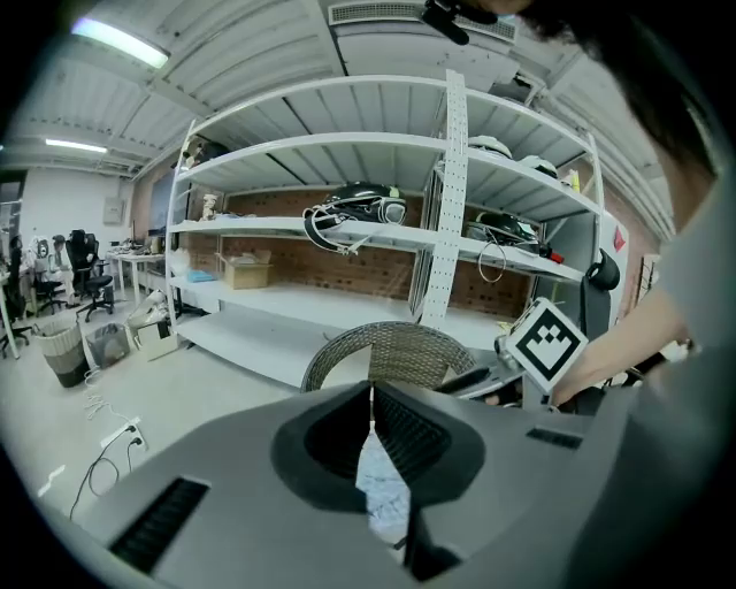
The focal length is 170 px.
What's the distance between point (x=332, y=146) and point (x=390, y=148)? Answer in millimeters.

Approximately 289 millimeters.

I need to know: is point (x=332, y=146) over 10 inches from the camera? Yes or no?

Yes.

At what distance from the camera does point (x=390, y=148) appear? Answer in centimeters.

Approximately 69.1 centimeters.

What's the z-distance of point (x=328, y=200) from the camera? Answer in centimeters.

Approximately 72.2 centimeters.

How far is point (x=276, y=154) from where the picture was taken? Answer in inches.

Approximately 30.0 inches.

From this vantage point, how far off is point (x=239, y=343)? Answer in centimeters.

Approximately 113.1 centimeters.

